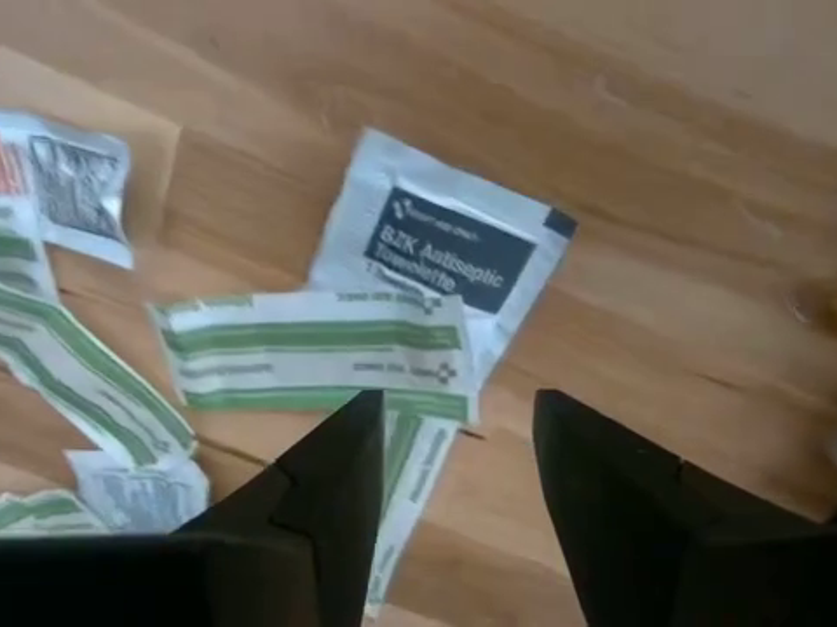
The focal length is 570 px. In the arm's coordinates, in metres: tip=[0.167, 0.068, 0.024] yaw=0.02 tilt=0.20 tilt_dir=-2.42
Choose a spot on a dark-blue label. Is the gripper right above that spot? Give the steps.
Dark-blue label: pixel (443, 249)
Where the gripper would land: (479, 328)
Gap right in the picture ≈ -0.009 m
Gap up in the picture ≈ 0.019 m
Picture right, in the arm's axes = (cos(yaw), sin(yaw)) = (cos(0.02), sin(0.02)) = (1.000, 0.020)
Picture up, in the arm's axes = (-sin(yaw), cos(yaw)) = (-0.020, 1.000)
Move = gap right × picture right + gap up × picture up = -0.009 × (1.000, 0.020) + 0.019 × (-0.020, 1.000) = (-0.009, 0.019) m
Goal = tip + move = (0.167, 0.068) + (-0.009, 0.019) = (0.158, 0.087) m
Distance to move = √((-0.009)² + 0.019²) = 0.021 m
Lined up (within 0.02 m)? 0.021 ≥ 0.02, so no
